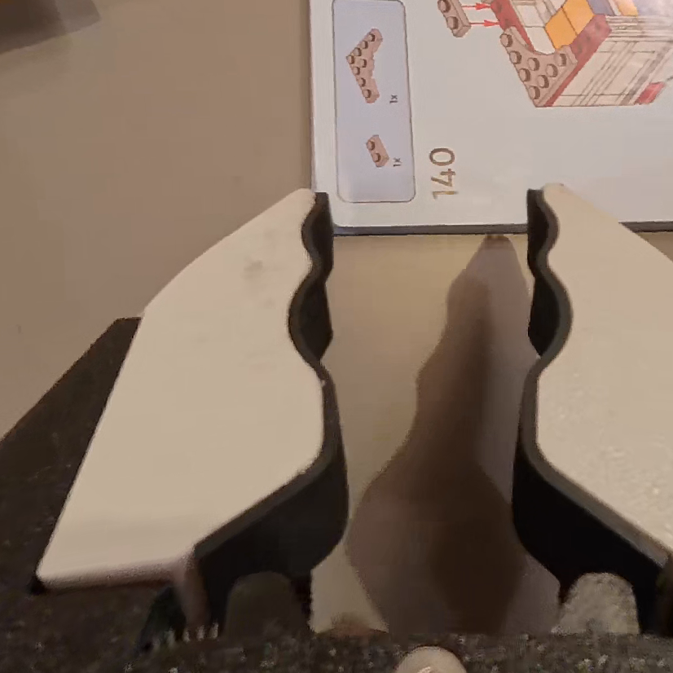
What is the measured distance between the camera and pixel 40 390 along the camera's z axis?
0.150 meters

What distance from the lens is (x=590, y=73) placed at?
156 mm

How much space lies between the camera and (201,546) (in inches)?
2.74

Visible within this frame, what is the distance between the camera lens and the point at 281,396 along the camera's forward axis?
84mm

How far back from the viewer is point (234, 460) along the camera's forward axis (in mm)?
77

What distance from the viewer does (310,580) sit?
14.6cm

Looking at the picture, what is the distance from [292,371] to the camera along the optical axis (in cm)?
8.7
